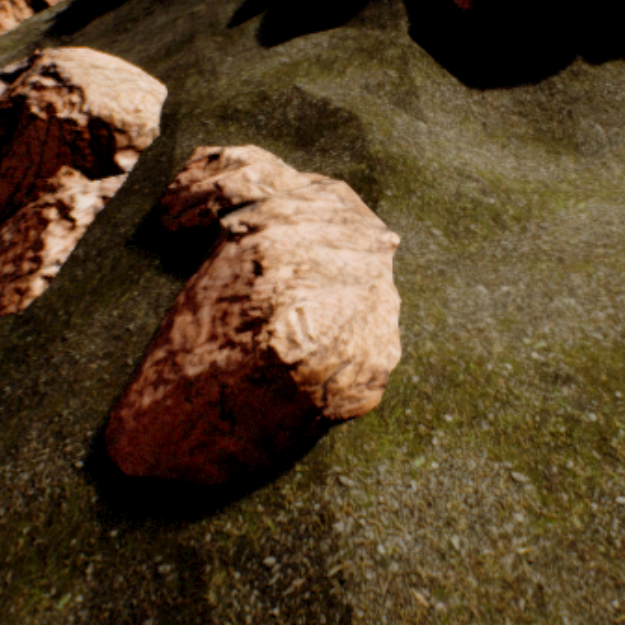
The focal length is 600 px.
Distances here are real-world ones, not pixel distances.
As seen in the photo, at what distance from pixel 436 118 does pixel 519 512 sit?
596 cm

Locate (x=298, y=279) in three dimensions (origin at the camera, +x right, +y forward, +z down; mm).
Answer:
(-103, 6175, -361)

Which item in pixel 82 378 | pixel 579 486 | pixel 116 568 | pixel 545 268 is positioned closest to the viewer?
pixel 579 486

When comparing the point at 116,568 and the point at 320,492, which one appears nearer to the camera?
the point at 320,492

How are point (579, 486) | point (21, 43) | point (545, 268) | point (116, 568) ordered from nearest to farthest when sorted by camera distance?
point (579, 486)
point (116, 568)
point (545, 268)
point (21, 43)

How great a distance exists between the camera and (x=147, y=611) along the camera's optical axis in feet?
17.8

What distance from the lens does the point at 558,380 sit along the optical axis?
5.85m

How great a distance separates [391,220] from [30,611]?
16.6 feet

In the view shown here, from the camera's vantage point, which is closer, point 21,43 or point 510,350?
point 510,350

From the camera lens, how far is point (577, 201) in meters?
7.60

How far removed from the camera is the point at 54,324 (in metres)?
8.21

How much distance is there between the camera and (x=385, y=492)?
523 centimetres

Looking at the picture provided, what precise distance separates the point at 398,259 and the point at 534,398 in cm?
227

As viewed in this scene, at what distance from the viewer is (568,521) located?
5176 mm

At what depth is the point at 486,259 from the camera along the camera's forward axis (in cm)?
707

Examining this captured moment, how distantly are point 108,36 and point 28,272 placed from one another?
1116 centimetres

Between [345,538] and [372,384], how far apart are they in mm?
1314

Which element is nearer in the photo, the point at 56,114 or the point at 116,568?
the point at 116,568

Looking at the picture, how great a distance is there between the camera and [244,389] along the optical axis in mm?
5655

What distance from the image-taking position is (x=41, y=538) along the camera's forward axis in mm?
6221

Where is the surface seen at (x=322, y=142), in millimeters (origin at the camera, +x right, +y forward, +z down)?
(168, 8700, -2552)

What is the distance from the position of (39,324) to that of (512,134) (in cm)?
719

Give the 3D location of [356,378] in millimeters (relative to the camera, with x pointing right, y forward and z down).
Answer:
(438, 5634, 568)
